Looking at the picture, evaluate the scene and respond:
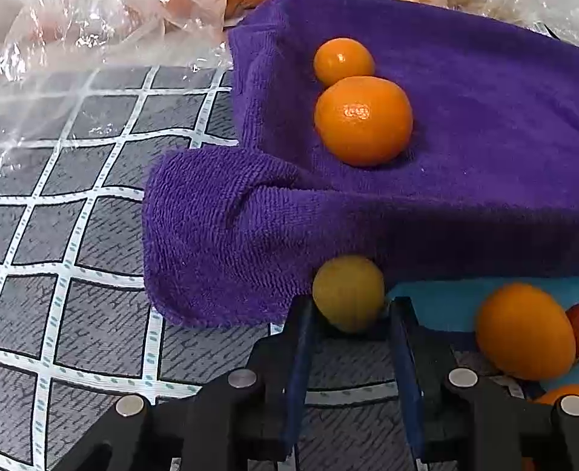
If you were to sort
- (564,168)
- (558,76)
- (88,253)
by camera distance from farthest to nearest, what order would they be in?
1. (558,76)
2. (564,168)
3. (88,253)

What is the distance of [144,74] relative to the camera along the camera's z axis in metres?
0.205

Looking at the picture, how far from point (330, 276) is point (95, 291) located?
88 mm

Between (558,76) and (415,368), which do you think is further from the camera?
(558,76)

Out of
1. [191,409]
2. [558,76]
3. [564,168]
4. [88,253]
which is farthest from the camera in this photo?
[558,76]

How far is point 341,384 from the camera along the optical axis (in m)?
0.113

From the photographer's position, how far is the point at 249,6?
0.968ft

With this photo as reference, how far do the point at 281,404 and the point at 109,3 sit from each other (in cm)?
26.1

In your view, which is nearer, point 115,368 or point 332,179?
point 115,368

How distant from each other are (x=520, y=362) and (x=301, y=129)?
12.9cm

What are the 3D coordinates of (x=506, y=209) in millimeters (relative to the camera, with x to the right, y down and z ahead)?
(73, -8, 111)

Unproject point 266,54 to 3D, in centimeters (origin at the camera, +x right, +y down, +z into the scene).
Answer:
(-1.3, -8.6, 16.4)

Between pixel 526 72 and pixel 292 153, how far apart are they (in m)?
0.233

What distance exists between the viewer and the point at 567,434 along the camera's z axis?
0.163 feet

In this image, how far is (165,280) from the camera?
0.380 ft

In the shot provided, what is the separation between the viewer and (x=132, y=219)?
14.6cm

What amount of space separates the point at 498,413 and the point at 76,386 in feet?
0.411

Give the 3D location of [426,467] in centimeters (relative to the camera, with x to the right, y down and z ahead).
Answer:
(3.9, 7.3, 9.4)

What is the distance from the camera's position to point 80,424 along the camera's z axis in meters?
0.098

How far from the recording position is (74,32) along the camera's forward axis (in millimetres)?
196

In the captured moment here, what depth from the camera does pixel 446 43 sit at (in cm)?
23.7

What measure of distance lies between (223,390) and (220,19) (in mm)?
221
